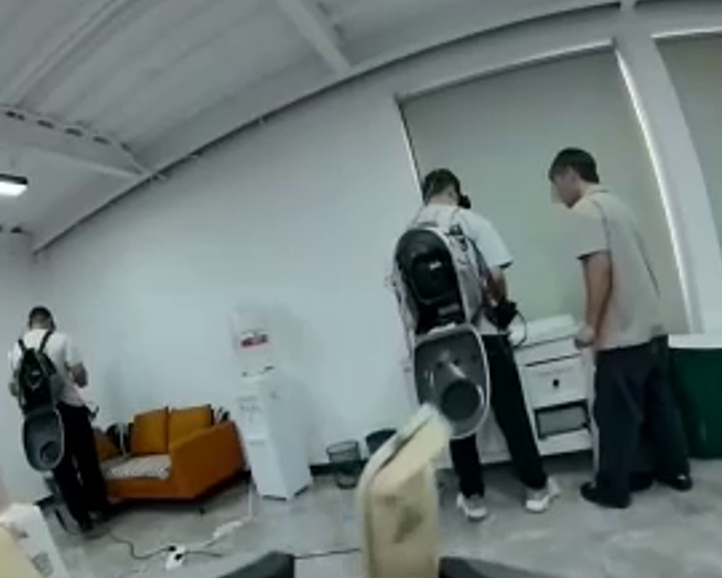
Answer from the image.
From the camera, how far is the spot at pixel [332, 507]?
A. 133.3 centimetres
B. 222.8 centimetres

B

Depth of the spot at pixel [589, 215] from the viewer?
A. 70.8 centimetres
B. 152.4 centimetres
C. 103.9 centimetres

B

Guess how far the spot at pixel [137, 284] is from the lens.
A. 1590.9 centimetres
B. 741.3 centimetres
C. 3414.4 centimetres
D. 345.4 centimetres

D

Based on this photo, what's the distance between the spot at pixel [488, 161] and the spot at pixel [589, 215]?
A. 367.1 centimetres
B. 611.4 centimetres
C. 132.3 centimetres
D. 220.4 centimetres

C

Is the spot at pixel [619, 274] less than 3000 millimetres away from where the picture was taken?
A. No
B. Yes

B

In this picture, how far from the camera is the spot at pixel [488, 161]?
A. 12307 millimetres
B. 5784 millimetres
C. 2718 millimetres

C

